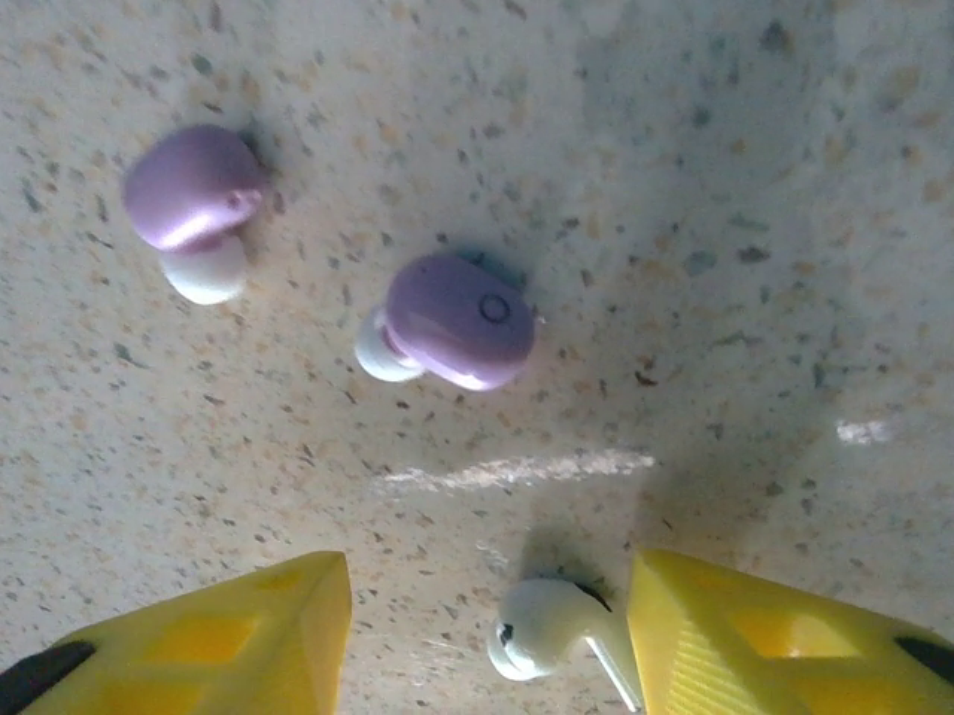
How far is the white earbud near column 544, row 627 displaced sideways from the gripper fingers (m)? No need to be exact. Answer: right: 0.01 m
